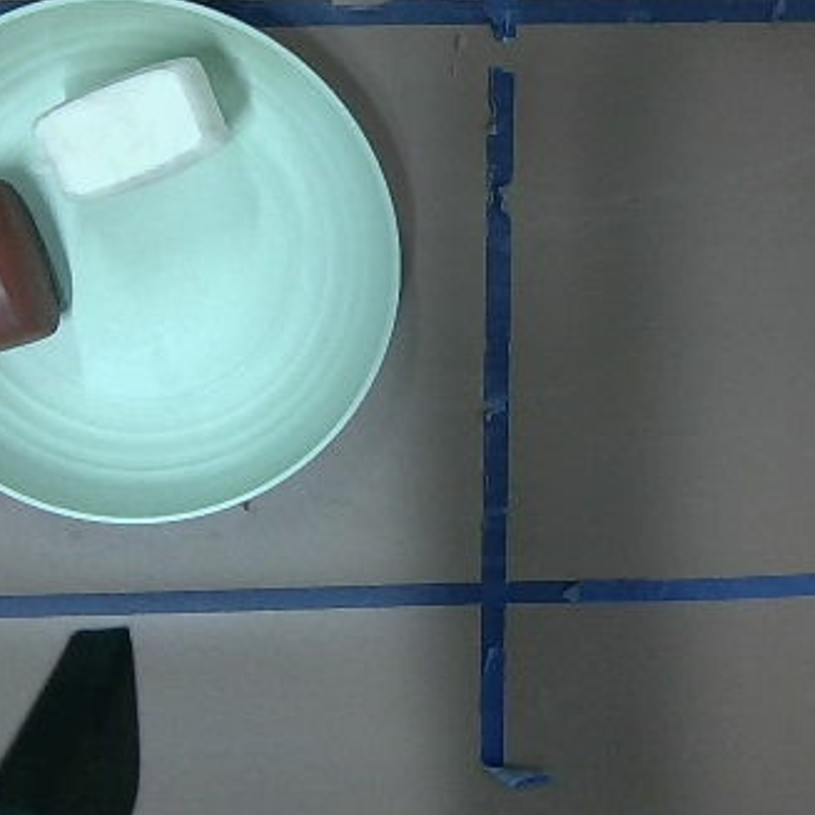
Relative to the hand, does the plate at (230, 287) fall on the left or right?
left
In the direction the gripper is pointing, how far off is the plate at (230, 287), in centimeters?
29.4
